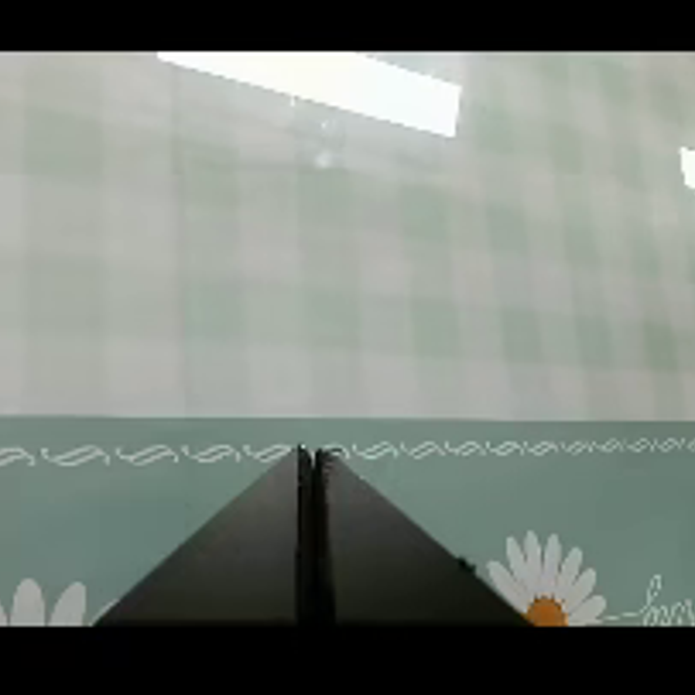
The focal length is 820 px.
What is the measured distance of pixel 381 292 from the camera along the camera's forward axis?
50.2cm

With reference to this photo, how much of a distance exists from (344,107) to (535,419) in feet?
0.781

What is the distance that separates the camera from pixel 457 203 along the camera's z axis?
21.96 inches

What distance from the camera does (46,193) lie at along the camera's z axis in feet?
1.304

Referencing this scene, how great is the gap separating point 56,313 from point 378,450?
0.193 metres

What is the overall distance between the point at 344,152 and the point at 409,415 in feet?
0.552

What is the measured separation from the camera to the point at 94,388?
38.7cm

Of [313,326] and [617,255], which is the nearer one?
[313,326]

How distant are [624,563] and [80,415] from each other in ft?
1.248

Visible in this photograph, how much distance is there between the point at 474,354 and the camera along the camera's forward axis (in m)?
0.533

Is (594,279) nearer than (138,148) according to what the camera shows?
No

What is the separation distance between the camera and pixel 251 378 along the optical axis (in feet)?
1.433

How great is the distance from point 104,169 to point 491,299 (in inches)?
10.46

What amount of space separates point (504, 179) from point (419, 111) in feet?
0.269

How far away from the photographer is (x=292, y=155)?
489 millimetres

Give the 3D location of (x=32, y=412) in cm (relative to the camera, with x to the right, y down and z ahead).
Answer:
(-14.3, 3.0, 36.9)

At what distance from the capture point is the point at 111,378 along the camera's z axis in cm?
39.3

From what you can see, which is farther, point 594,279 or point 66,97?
point 594,279

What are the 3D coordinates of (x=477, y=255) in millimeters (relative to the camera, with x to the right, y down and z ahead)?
(87, -62, 557)

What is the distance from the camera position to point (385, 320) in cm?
49.8

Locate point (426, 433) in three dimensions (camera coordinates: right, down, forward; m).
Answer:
(0.047, 0.051, 0.495)
